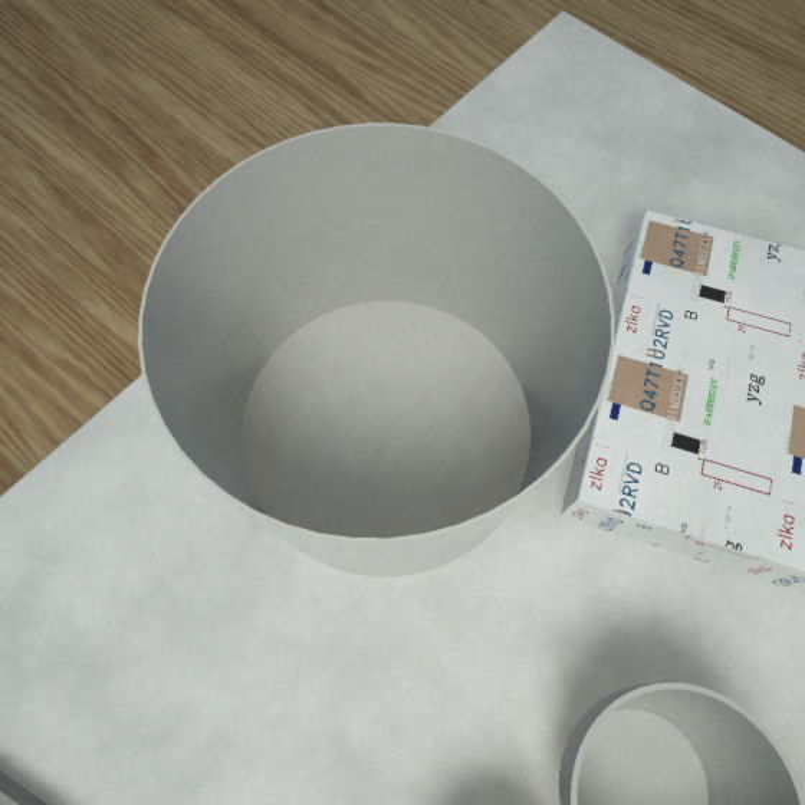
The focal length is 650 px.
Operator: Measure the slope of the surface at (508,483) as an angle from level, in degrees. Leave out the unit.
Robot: 0
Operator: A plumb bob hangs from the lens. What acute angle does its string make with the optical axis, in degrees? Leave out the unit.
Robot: 22
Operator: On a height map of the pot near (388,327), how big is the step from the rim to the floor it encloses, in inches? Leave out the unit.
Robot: 5.9
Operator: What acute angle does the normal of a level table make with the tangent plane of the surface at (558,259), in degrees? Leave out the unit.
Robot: 2
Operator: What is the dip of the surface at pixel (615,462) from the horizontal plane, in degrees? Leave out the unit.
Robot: 0
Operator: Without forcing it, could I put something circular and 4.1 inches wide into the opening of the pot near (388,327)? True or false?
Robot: true
